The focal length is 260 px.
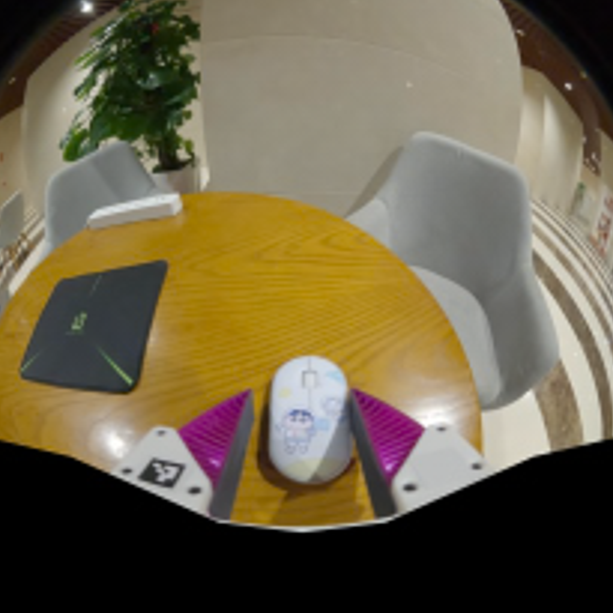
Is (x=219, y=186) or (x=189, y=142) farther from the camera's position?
(x=189, y=142)

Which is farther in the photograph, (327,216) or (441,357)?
(327,216)

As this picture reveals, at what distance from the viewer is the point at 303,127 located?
0.735 metres

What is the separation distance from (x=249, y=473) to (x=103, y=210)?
1.902 feet

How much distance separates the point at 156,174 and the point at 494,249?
1.916m

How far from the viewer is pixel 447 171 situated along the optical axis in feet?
2.274

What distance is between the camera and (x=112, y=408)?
181 millimetres

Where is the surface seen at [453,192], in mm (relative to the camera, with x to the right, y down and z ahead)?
(496, -375, 718)

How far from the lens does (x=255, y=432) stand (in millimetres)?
187

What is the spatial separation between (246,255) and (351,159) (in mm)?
731

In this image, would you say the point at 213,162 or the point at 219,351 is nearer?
the point at 219,351

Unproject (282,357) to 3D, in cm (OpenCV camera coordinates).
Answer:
(-2.2, 4.7, 23.7)

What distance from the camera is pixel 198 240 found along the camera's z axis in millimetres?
366

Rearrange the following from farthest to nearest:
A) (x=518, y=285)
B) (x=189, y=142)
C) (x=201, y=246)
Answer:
(x=189, y=142), (x=518, y=285), (x=201, y=246)

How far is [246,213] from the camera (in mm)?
423

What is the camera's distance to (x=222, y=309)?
273mm

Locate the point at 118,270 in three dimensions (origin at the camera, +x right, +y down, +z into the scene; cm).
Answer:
(-28.2, -5.1, 31.4)

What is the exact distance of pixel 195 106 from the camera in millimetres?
2260

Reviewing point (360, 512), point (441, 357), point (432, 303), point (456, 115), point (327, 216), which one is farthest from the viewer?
point (456, 115)

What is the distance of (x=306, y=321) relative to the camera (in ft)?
0.875

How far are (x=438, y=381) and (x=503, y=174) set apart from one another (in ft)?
2.712

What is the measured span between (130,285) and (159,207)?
204 millimetres

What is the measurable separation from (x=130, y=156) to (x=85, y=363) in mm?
1036
